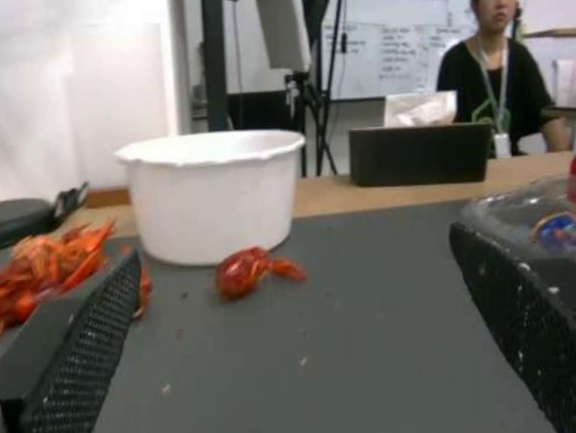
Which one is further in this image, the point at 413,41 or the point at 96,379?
the point at 413,41

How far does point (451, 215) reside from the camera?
51.9cm

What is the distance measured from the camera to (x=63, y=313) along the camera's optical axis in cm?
8.3

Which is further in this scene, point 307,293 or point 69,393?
point 307,293

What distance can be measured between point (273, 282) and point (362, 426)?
0.165 meters

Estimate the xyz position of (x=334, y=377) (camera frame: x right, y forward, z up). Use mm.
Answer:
(29, 242, -77)

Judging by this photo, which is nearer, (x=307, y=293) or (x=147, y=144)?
(x=307, y=293)

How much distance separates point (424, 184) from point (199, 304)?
478 millimetres

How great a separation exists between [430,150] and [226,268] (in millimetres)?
466

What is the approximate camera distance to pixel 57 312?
0.084 m

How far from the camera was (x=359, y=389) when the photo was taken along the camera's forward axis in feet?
0.766

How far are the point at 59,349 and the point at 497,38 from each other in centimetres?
218.2

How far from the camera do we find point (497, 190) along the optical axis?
614 mm

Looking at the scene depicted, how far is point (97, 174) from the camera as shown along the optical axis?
2.064 feet

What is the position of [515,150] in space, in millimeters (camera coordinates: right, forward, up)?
(1167, 2005, 256)

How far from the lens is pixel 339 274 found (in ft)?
1.214

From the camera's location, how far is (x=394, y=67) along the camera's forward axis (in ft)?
8.541
